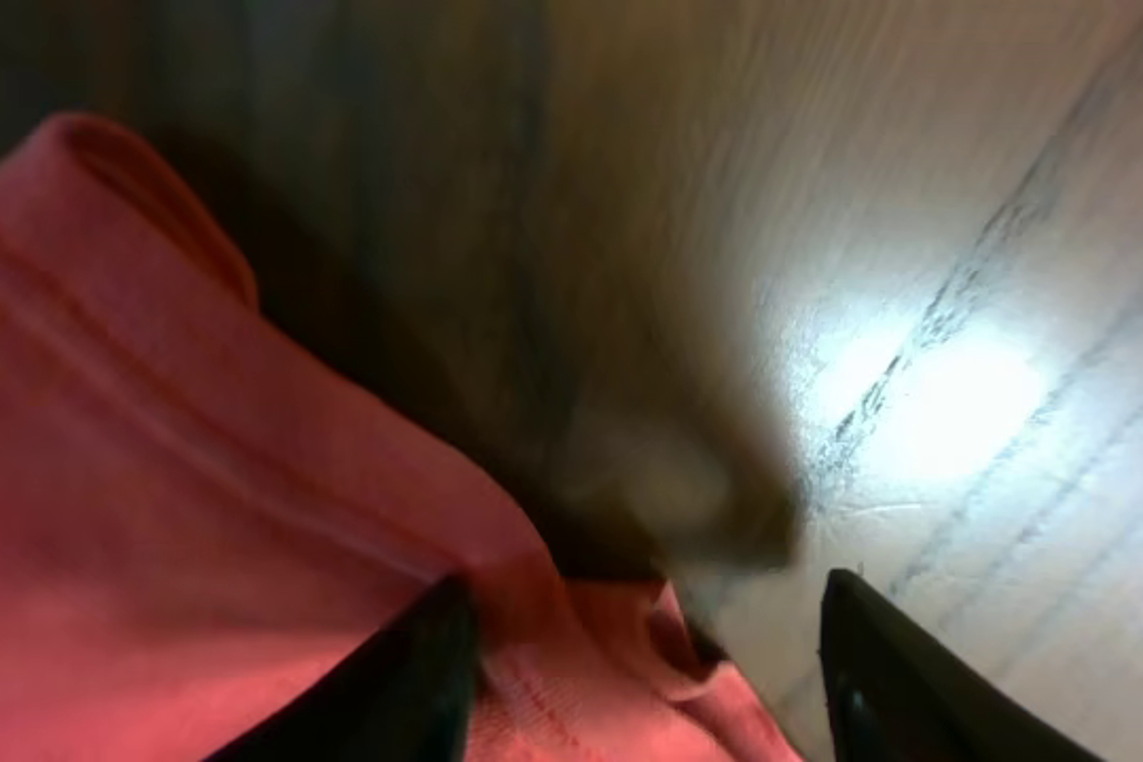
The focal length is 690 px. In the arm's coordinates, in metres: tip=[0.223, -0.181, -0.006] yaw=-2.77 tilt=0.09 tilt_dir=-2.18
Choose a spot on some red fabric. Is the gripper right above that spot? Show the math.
Red fabric: pixel (223, 511)
Spot straight below the gripper: (641, 618)
Offset right in the picture ≈ -0.051 m
Offset up in the picture ≈ 0.022 m
Picture right, in the arm's axes = (cos(yaw), sin(yaw)) = (cos(-2.77), sin(-2.77)) = (-0.932, -0.363)
Picture up, in the arm's axes = (-sin(yaw), cos(yaw)) = (0.363, -0.932)
Move = offset right × picture right + offset up × picture up = -0.051 × (-0.932, -0.363) + 0.022 × (0.363, -0.932) = (0.056, -0.002) m
New position = tip + move = (0.223, -0.181) + (0.056, -0.002) = (0.279, -0.183) m
Length of the move = √(0.056² + (-0.002)²) = 0.056 m
Lined up (within 0.02 m)? 0.056 ≥ 0.02, so no
